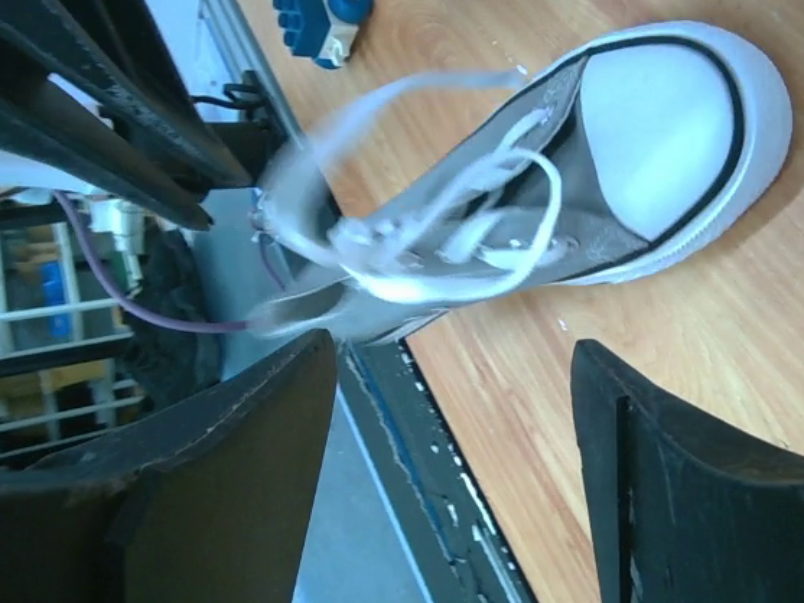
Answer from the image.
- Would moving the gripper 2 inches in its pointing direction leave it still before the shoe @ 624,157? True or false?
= true
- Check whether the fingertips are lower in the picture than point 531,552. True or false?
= false
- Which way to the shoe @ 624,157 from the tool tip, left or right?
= right
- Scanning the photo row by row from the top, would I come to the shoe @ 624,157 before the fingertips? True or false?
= true
